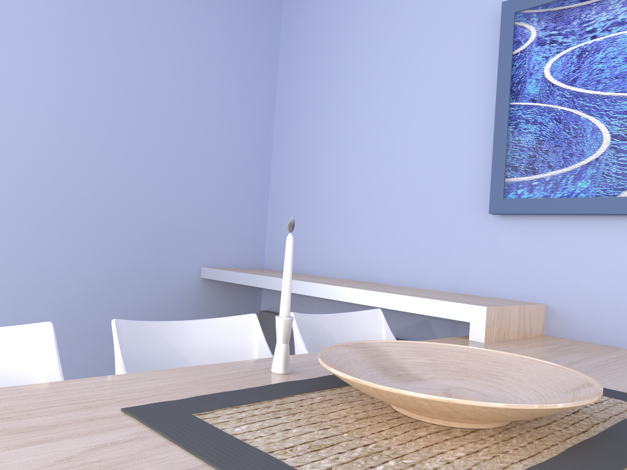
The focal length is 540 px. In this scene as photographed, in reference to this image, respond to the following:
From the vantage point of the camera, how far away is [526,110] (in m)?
2.19

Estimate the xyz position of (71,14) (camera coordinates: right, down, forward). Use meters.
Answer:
(-1.17, -1.07, 2.64)

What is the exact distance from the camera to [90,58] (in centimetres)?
271

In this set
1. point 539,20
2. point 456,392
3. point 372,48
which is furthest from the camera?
point 372,48

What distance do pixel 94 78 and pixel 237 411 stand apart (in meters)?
2.33

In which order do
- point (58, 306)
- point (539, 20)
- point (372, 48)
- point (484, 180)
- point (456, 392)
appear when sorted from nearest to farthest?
point (456, 392), point (539, 20), point (484, 180), point (58, 306), point (372, 48)

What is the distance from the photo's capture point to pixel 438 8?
2.63 metres

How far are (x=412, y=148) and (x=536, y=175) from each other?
27.4 inches

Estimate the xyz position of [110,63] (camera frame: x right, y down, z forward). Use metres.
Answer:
(-1.04, -0.88, 2.78)

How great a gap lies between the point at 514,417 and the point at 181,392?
573 millimetres

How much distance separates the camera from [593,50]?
202 cm

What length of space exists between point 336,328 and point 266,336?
57.5 inches

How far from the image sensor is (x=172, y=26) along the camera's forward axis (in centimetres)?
300

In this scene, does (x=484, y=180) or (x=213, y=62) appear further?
(x=213, y=62)

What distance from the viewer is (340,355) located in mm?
1089

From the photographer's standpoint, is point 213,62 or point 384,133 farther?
point 213,62

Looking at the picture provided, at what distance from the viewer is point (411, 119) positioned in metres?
2.70

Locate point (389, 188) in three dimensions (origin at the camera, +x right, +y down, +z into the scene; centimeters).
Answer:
(39, -24, 278)

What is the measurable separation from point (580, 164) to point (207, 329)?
1.48 m

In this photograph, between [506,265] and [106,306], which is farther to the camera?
[106,306]

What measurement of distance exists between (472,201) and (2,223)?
2123 mm

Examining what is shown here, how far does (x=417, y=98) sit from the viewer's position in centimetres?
268

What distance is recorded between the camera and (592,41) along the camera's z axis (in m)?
2.02
